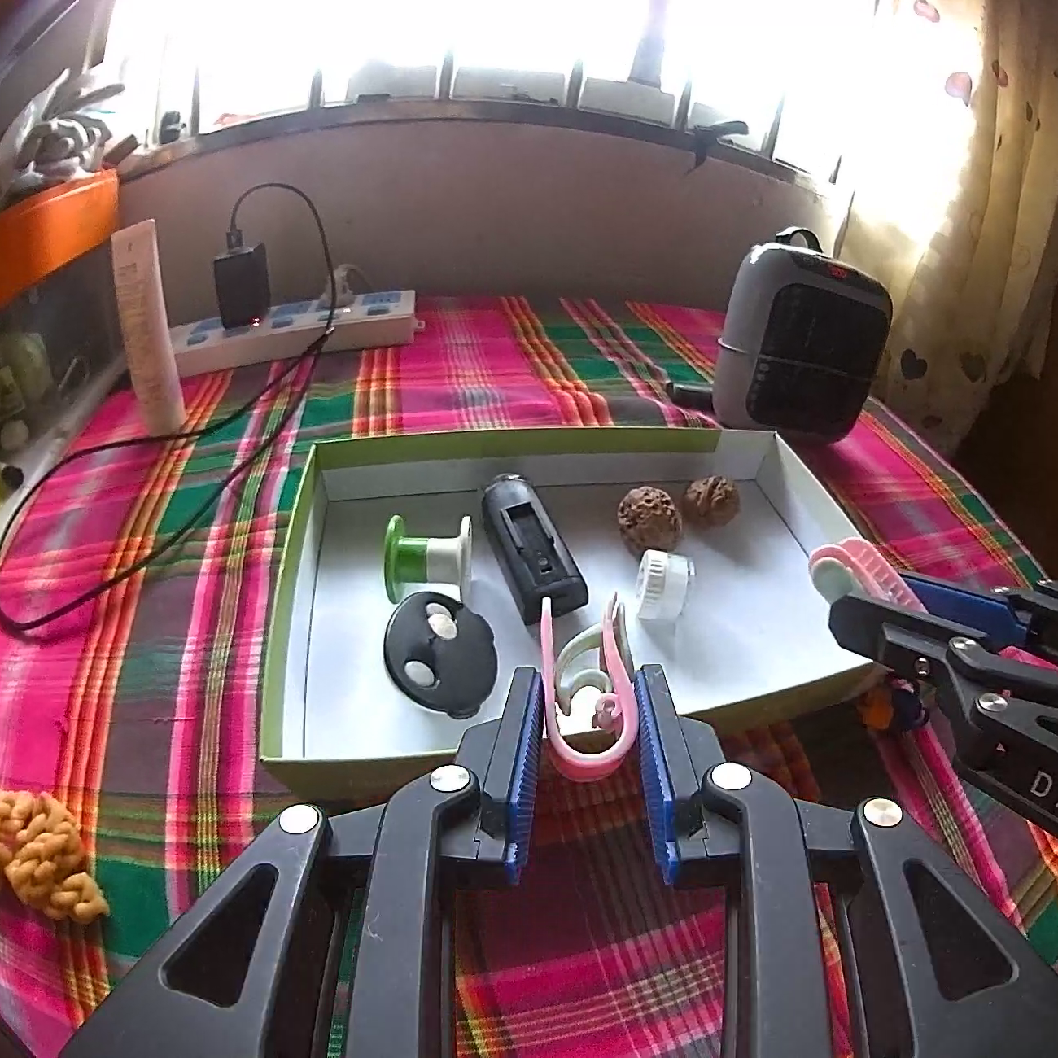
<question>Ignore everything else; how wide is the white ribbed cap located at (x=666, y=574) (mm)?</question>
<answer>20 mm or so.</answer>
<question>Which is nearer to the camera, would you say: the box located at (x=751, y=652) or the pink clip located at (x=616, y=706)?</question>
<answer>The pink clip is closer to the camera.</answer>
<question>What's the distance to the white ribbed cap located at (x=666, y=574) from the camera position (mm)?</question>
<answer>183 mm or so.</answer>
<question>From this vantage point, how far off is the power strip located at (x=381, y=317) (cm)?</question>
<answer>I'd estimate 33.3 cm.</answer>
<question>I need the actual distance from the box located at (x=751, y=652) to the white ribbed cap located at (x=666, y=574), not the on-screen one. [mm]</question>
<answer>They're about 52 mm apart.</answer>
